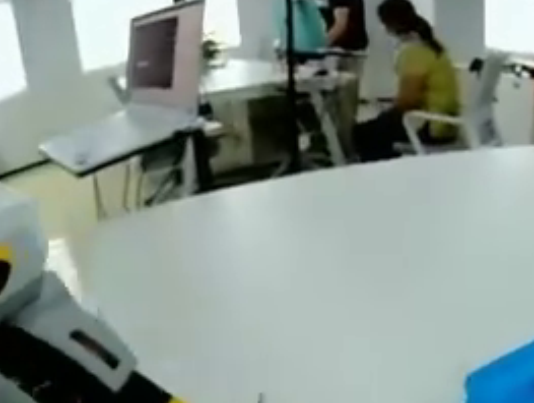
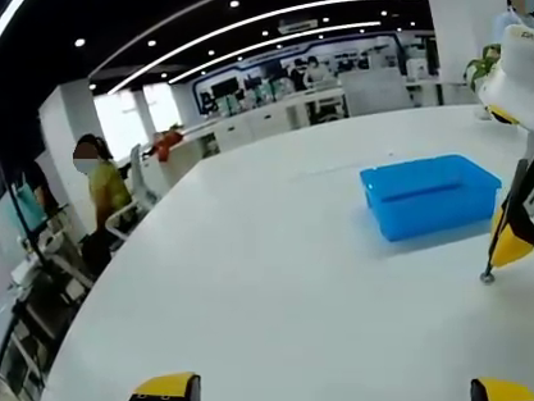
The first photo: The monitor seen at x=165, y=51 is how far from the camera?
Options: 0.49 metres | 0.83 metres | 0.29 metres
0.83 metres
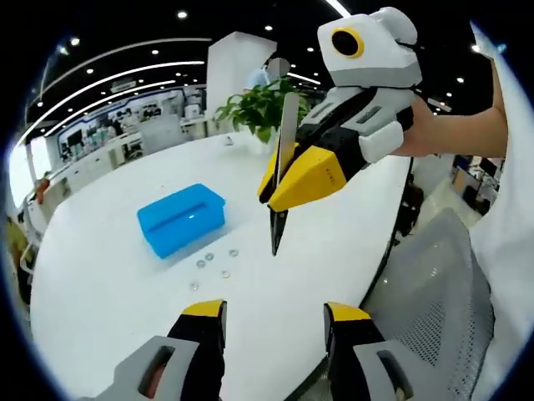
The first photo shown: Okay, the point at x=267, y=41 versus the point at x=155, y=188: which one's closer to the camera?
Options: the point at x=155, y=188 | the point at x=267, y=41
the point at x=155, y=188
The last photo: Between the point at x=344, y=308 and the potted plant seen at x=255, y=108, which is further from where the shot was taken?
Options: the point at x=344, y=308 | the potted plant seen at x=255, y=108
the potted plant seen at x=255, y=108
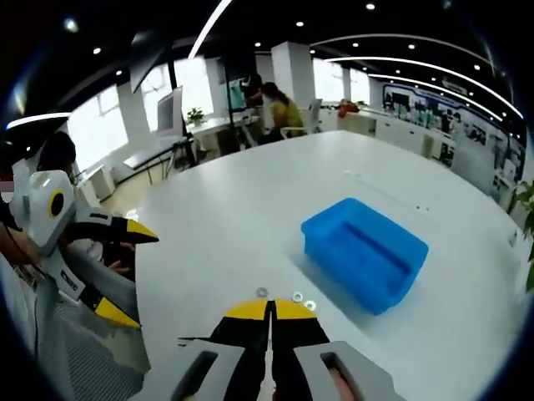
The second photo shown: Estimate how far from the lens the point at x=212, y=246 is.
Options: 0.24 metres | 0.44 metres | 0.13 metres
0.44 metres
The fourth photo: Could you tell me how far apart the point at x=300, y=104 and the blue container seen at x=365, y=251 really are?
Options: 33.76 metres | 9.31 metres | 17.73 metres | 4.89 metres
4.89 metres
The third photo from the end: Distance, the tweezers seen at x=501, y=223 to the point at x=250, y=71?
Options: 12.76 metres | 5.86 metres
5.86 metres
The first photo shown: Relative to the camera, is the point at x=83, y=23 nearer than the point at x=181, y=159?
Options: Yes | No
No
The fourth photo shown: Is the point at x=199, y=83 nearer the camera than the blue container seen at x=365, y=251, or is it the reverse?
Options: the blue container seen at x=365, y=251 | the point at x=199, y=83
the blue container seen at x=365, y=251
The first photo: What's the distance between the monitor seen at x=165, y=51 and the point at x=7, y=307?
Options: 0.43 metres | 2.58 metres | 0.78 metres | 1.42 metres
0.78 metres
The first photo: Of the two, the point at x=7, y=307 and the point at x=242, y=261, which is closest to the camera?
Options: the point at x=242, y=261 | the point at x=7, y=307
the point at x=7, y=307
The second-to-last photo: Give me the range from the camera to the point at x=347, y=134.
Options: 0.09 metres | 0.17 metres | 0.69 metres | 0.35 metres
0.09 metres
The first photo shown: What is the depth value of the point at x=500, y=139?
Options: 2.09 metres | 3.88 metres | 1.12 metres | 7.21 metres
2.09 metres
